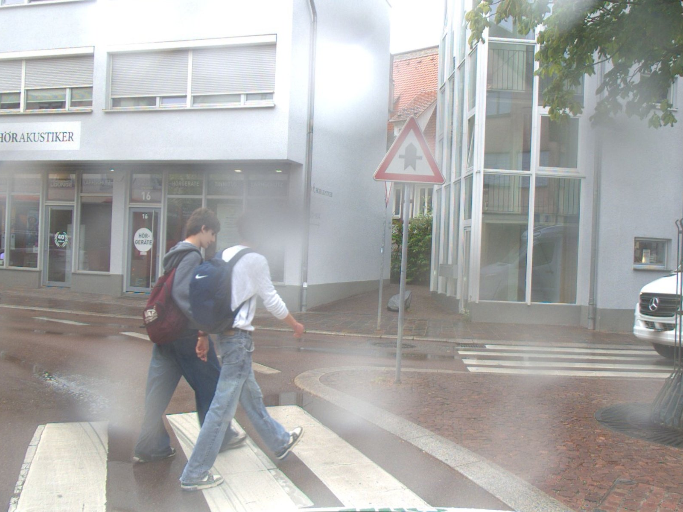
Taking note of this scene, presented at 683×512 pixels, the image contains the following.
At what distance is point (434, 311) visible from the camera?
57.6 feet

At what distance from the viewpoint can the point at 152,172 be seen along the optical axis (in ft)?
58.9

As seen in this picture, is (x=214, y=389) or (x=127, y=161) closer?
(x=214, y=389)

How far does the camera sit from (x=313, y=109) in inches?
658

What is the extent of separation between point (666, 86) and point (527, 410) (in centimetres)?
332

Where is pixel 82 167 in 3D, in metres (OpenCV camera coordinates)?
(-6.83, -2.21, 18.30)

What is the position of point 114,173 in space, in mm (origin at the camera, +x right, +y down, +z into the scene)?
(-6014, -2086, 18400)

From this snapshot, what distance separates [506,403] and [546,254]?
1282 centimetres

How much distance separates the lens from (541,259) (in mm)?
19361

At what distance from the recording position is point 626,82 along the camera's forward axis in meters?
7.39

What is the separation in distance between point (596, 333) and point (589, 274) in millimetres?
1460

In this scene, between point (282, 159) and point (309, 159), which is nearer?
point (282, 159)

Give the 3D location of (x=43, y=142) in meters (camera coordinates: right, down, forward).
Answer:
(-7.72, -2.81, 18.03)

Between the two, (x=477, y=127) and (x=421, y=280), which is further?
(x=421, y=280)

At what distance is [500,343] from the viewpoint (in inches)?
511

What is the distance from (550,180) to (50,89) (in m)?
13.6

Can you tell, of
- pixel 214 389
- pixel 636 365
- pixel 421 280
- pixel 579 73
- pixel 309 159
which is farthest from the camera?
pixel 421 280

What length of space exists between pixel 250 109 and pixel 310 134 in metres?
1.62

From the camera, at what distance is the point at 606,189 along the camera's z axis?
15.3 m

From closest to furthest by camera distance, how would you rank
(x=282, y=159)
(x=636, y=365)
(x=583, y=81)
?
(x=583, y=81) → (x=636, y=365) → (x=282, y=159)

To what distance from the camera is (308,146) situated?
16.9 metres

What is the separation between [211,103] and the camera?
16.7 metres

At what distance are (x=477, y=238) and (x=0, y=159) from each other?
1261 centimetres
